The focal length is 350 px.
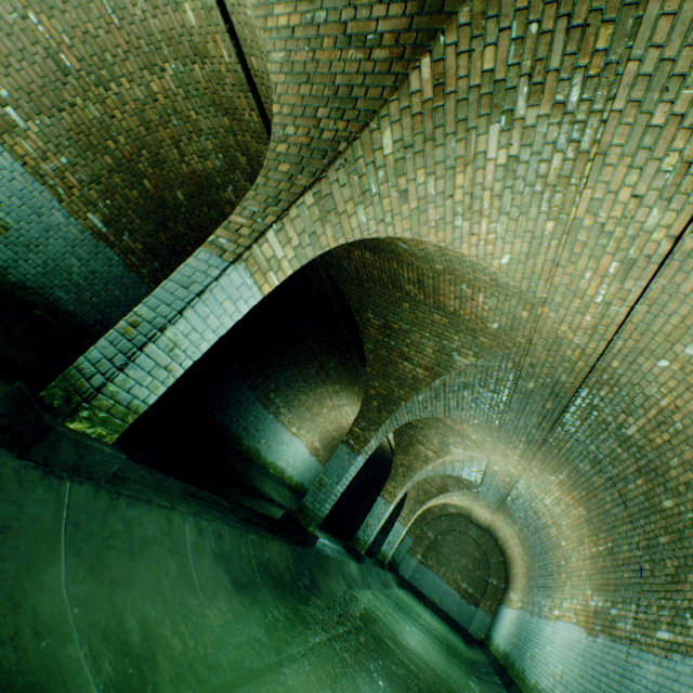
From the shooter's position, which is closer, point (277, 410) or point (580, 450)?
point (580, 450)

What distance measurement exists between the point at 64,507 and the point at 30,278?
5479mm

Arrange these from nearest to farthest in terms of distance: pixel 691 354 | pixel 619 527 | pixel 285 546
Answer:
pixel 691 354 → pixel 285 546 → pixel 619 527

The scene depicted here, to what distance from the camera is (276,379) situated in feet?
38.5

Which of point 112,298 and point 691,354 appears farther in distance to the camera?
point 112,298

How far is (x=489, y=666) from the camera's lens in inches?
420

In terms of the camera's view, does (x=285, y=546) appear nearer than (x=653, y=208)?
No

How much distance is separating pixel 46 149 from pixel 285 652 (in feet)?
24.0

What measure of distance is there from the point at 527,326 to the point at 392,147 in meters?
3.29

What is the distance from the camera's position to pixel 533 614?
9828 mm

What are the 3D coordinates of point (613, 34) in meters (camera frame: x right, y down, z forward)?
(1.81, -2.12, 2.36)

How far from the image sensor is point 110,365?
7.97ft

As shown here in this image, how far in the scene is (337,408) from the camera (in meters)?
14.8

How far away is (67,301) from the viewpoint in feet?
20.6

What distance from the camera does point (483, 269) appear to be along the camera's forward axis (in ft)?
14.6

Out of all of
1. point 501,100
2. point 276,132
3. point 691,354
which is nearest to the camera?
point 501,100

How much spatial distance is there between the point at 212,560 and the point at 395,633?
6.71 meters

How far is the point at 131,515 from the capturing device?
8.46ft

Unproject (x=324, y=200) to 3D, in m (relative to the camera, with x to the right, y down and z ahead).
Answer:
(-0.20, -1.30, 3.09)

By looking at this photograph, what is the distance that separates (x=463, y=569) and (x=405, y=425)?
11.8 m

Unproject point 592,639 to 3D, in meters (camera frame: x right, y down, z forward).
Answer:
(4.08, 4.85, 5.74)

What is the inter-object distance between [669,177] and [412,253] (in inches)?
115

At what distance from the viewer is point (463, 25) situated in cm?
246
